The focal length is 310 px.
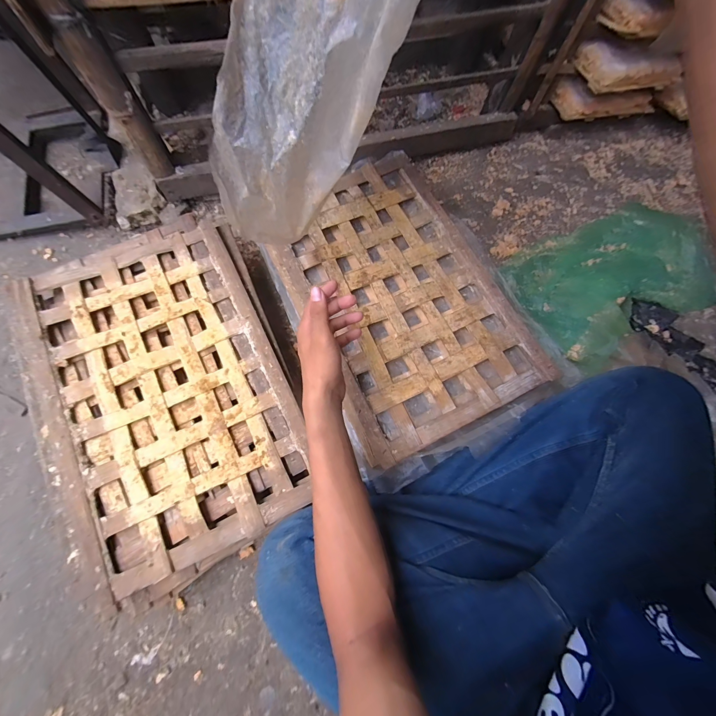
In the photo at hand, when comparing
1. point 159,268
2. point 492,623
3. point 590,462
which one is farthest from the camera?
point 159,268

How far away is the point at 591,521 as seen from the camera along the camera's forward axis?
0.381m

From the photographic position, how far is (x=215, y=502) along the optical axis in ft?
1.487

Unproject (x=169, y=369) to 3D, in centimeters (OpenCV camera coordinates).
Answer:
(-31.5, 1.9, 51.1)

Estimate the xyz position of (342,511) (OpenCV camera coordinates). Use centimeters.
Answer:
(-1.6, 15.7, 31.1)

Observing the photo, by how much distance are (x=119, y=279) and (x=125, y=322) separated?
94 mm

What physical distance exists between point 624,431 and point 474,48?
107.8cm

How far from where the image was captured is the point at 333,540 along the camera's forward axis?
11.95 inches

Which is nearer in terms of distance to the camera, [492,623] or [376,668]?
[376,668]

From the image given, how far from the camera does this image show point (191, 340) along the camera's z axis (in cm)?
52.0

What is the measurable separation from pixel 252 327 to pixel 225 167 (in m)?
0.231

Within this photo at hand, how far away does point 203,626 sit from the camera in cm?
48.2

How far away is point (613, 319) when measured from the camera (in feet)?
1.810

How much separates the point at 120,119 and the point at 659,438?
0.947 metres

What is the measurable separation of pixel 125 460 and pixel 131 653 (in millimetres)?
303

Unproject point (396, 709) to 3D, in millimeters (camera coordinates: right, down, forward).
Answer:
(27, 253, 220)

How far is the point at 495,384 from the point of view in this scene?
51.1cm

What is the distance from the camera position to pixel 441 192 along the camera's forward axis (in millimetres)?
751

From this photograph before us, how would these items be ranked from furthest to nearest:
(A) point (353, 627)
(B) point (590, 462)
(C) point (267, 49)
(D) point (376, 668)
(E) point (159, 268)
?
(E) point (159, 268) → (B) point (590, 462) → (C) point (267, 49) → (A) point (353, 627) → (D) point (376, 668)

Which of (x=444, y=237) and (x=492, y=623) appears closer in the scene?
(x=492, y=623)

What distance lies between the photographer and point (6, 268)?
2.202 ft

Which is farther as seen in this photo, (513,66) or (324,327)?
(513,66)

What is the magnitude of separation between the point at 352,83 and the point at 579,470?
21.43 inches
